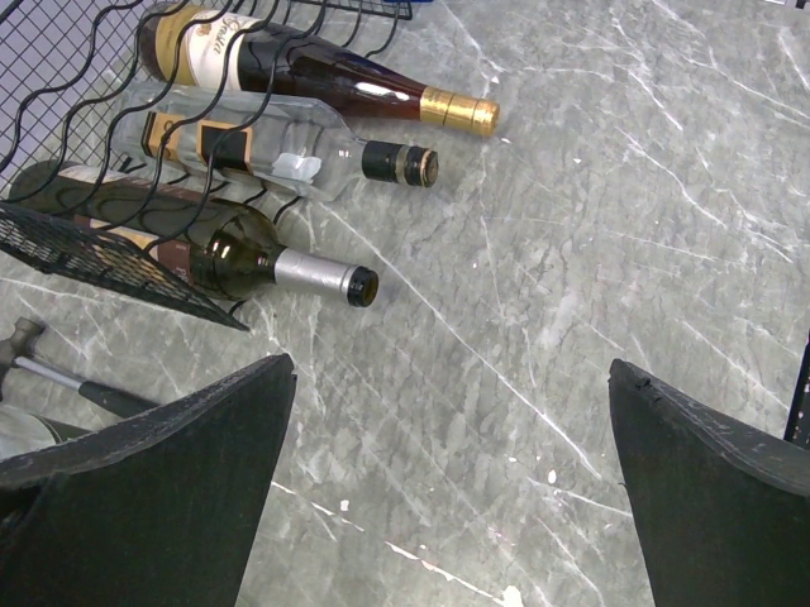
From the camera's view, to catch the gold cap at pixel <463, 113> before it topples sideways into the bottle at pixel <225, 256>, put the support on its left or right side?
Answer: left
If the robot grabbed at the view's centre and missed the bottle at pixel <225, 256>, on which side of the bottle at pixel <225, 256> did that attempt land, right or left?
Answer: right
